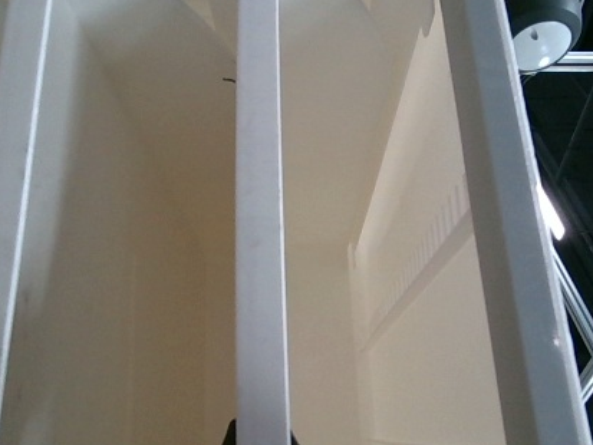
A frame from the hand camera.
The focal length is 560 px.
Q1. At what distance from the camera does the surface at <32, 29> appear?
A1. Measured from the camera, the surface at <32, 29> is 15.9 centimetres away.

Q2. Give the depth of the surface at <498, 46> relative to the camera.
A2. The depth of the surface at <498, 46> is 15.5 centimetres.

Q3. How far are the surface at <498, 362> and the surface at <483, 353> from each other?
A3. Straight-line distance, the surface at <498, 362> to the surface at <483, 353>: 3.6 centimetres.

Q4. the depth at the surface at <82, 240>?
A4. In camera coordinates, the surface at <82, 240> has a depth of 18.1 centimetres.

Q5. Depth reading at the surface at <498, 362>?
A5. In this image, the depth of the surface at <498, 362> is roughly 13.8 centimetres.

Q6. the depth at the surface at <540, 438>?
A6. Looking through the camera, the surface at <540, 438> is about 11.9 centimetres away.

